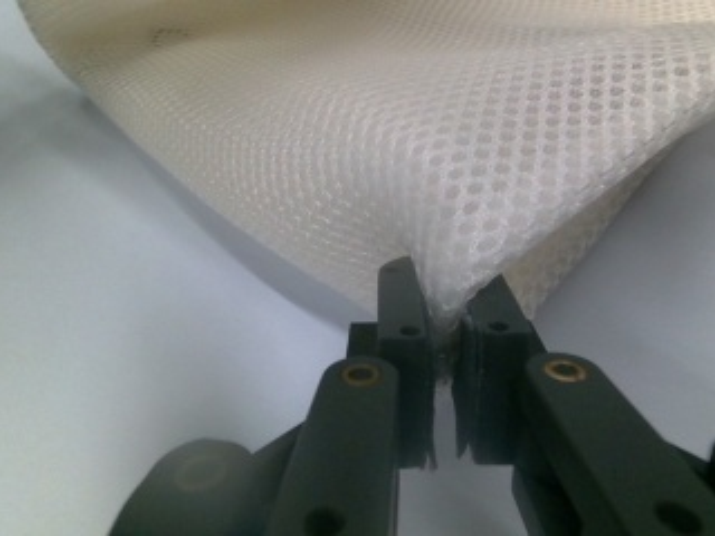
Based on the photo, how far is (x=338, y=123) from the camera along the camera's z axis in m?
0.120

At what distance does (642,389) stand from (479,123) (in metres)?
0.072

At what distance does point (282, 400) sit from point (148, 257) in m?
0.074

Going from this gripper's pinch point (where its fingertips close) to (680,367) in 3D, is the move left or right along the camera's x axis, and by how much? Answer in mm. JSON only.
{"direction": "right", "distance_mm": 59}

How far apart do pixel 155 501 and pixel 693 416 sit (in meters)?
0.109

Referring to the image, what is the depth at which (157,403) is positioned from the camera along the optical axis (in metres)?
0.137

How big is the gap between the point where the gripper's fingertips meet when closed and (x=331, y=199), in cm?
3.3

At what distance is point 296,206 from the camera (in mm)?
124

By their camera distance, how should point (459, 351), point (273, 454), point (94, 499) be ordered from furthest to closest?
point (94, 499) → point (459, 351) → point (273, 454)

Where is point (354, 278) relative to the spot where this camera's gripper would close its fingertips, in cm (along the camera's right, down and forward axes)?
(-1.8, -0.4, 0.7)

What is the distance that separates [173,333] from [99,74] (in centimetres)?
11.5

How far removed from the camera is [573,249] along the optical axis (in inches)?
4.60

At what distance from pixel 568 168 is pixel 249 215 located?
8.4 cm

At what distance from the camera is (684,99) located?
3.83 inches

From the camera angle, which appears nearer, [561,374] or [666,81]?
[561,374]

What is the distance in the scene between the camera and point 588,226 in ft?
0.394

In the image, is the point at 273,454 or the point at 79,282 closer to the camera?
the point at 273,454

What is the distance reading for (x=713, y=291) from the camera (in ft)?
0.384

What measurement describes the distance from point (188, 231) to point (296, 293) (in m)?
0.054

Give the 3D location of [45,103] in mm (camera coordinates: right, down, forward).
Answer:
(-144, -76, 235)

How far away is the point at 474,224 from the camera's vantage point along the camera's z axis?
0.090 meters

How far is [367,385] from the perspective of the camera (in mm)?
66

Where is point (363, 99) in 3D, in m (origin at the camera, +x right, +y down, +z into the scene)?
(0.002, -0.043, 0.124)

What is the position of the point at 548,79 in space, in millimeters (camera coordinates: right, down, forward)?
(44, -44, 109)

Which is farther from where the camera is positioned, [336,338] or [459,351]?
[336,338]

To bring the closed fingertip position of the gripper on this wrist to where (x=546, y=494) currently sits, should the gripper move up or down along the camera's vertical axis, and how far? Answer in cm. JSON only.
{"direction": "down", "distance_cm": 2.4}

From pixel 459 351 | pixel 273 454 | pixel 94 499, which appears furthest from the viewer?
pixel 94 499
